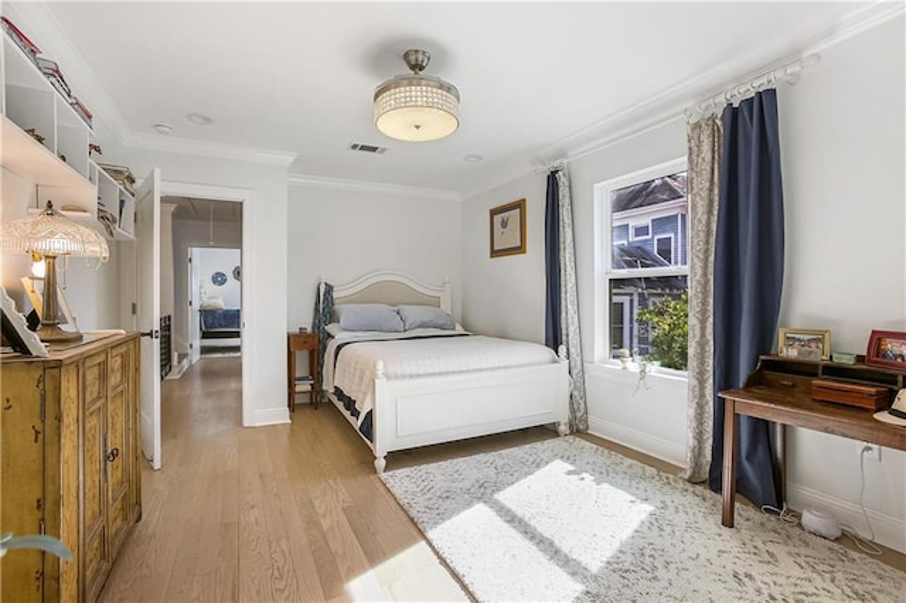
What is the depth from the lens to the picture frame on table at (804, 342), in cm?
223.6
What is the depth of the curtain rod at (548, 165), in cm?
392.4
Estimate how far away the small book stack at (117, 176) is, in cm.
301.8
